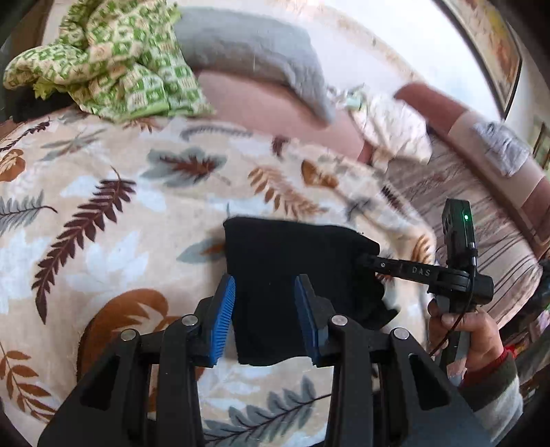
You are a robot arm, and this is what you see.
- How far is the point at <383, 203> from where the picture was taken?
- Around 21.4 inches
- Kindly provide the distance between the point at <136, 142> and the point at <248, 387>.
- Around 16.7 inches
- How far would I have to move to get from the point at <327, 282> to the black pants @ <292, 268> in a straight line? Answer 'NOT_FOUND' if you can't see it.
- Around 1.8 inches
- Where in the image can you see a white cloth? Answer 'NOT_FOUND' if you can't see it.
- <395, 134>
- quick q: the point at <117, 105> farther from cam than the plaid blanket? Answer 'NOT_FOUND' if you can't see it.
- NOT_FOUND
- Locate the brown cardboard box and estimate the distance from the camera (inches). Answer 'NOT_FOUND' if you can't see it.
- NOT_FOUND
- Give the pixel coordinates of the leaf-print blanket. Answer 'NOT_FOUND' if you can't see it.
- <103, 213>
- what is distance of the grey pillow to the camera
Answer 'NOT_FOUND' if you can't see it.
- Around 17.2 inches
